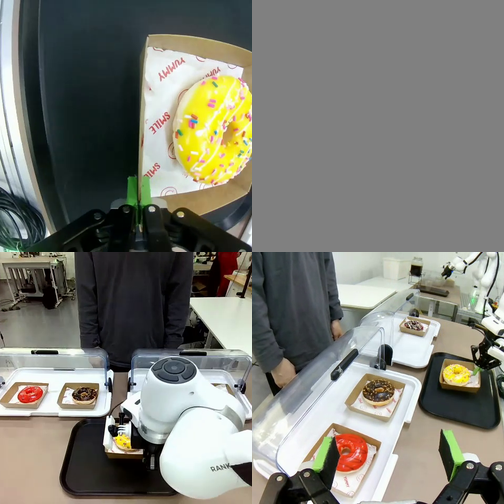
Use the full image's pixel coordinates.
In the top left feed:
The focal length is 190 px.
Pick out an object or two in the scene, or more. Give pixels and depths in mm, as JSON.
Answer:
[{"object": "donut", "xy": [216, 130], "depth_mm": 115}]

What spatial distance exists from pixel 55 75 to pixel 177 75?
0.098 m

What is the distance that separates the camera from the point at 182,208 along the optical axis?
9.7cm

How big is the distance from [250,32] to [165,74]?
131mm

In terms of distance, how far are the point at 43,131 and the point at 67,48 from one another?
75mm

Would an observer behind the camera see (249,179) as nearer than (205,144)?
No

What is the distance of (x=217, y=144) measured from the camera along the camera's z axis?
11.9 cm

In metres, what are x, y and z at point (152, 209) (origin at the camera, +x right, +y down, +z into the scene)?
(0.014, 0.046, 0.097)

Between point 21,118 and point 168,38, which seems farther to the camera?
point 21,118

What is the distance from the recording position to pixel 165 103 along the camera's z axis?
0.133 m

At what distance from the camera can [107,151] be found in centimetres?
17.0

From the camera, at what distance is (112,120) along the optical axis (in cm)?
16.4

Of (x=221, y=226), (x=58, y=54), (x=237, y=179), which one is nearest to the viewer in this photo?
(x=58, y=54)

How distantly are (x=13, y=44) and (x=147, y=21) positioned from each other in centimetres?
11.7

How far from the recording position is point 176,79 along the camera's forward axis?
5.14 inches

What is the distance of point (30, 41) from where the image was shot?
13.5cm

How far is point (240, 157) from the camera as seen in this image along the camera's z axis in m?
0.126

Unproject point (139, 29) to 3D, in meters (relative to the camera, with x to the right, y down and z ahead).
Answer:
(0.011, -0.083, 0.147)
